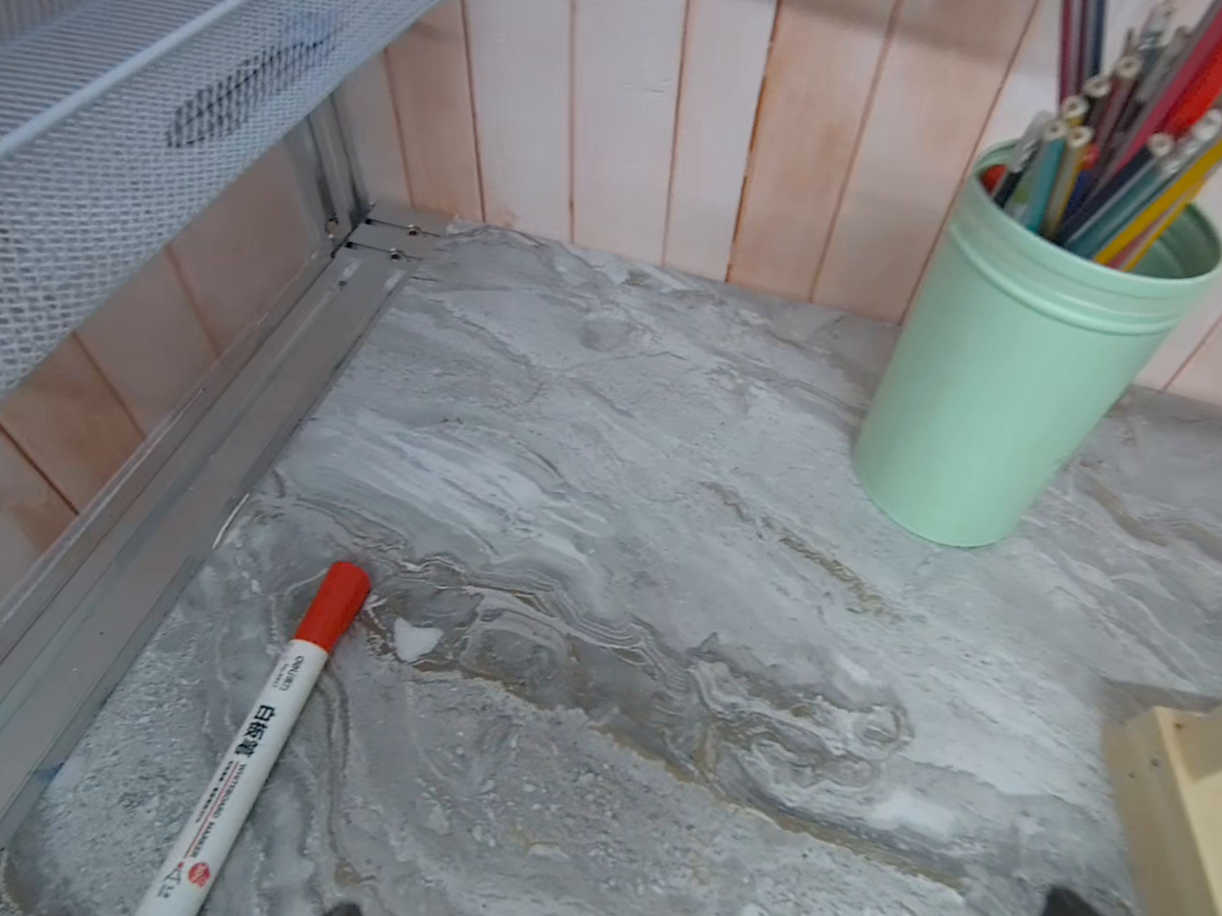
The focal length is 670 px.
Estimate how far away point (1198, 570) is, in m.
0.379
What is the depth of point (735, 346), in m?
0.435
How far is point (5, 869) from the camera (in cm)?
22.2
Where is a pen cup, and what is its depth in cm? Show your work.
Location: (1032, 330)
Opposite edges: (911, 309), (1118, 396)
Apparent size = √((1118 - 911)² + (396 - 309)²) = 225 px
Physical size ≈ 9.5 cm
Depth = focal length × physical size / apparent size = 670 × 9.5 / 225 = 28.3 cm
